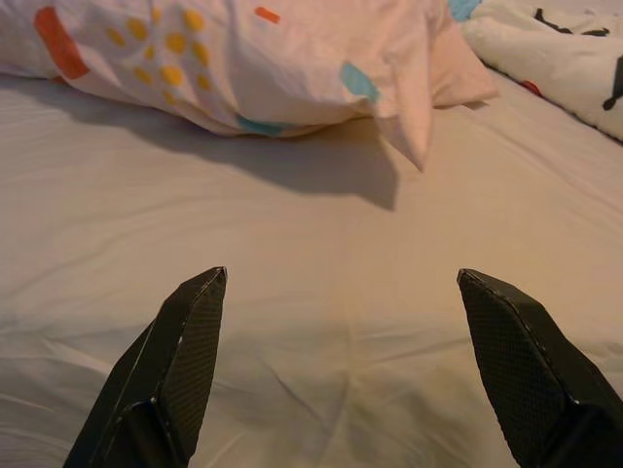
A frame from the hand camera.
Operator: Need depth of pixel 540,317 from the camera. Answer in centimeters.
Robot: Somewhere near 8.3 cm.
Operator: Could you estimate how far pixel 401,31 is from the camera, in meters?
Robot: Looks like 0.307 m.
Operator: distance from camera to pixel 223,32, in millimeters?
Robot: Somewhere near 256 mm.
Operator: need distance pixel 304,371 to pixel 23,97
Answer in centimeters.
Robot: Roughly 39.7 cm in a straight line.
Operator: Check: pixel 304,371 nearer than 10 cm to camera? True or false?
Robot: false
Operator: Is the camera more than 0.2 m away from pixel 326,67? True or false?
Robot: true
